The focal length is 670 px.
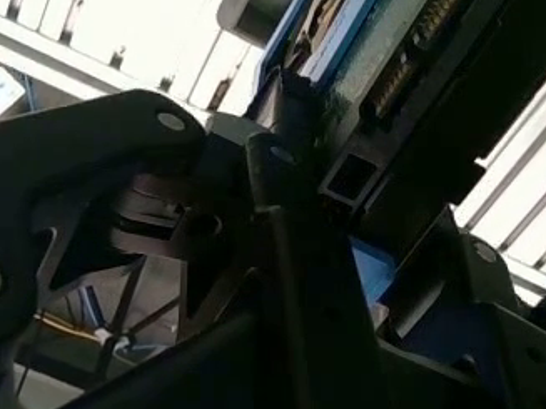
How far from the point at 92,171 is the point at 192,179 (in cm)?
2.1

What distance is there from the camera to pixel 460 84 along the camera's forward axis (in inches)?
4.12

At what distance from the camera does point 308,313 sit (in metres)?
0.081

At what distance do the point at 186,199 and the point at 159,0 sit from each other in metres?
0.399

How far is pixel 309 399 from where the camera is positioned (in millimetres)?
69

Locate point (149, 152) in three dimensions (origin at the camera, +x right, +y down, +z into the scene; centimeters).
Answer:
(-1.9, -0.8, 10.2)

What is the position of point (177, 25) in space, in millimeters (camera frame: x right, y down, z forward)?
(-69, -131, 484)

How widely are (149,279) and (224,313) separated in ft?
5.370

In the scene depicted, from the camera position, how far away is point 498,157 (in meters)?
0.526

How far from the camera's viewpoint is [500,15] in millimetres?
99

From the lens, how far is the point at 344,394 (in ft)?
0.237

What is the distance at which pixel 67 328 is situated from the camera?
168.8 centimetres

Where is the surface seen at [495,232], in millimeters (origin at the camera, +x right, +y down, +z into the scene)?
(193, 25, 567)

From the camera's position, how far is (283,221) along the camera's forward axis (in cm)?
9.6

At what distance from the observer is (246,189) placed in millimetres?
113

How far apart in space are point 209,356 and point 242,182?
0.043 m

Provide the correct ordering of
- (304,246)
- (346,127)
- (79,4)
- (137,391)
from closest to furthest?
(137,391), (304,246), (346,127), (79,4)

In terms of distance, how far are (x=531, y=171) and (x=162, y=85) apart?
0.304m

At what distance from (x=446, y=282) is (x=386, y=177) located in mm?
22

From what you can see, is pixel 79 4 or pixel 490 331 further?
pixel 79 4

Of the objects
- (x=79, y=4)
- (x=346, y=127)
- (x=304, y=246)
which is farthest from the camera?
(x=79, y=4)

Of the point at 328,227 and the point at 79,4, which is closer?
the point at 328,227

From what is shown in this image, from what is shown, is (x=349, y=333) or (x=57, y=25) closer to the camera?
(x=349, y=333)
